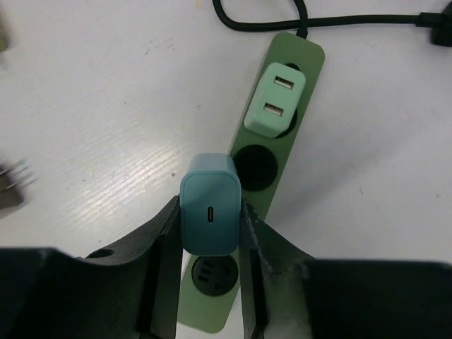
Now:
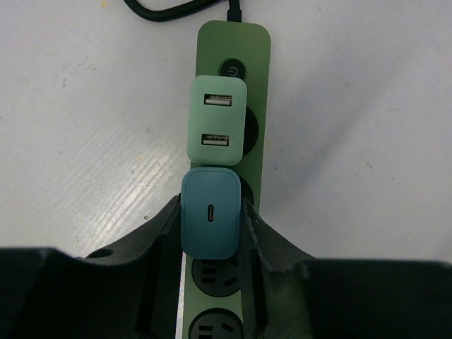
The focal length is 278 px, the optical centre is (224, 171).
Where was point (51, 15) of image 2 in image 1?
[155, 0]
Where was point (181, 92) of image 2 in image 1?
[233, 87]
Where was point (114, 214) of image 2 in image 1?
[149, 164]
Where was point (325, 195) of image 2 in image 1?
[319, 204]
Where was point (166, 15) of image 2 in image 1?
[241, 26]
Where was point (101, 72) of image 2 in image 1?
[177, 53]
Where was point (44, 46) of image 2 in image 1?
[142, 20]
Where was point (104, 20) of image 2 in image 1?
[193, 16]
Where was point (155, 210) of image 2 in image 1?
[182, 171]
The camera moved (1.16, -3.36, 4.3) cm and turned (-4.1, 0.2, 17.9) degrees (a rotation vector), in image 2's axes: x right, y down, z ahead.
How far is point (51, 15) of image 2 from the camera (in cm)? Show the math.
Match in image 1: (155, 0)
Lens distortion: small
Without the rotation = (155, 0) rotated by (4.1, -0.2, -17.9) degrees = (96, 3)
Parallax in x = 96 - 51 = 45 px
Pixels from centre = 96 - 224 = -128 px
Depth = (focal length * move right - pixels from centre * move ahead) / parallax = (278 * 1.16 - (-128) * 4.3) / 45 = (322.48 - (-550.4)) / 45 = 872.88 / 45 = 19.4 cm
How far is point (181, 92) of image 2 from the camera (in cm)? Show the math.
Match in image 1: (233, 87)
Lens distortion: small
Without the rotation = (233, 87) rotated by (4.1, -0.2, -17.9) degrees = (202, 67)
Parallax in y = 67 - 92 = -25 px
Pixels from centre = 67 - 171 = -104 px
Depth = (focal length * move down - pixels from centre * move ahead) / parallax = (278 * (-3.36) - (-104) * 4.3) / (-25) = (-934.08 - (-447.2)) / (-25) = -486.88 / (-25) = 19.5 cm
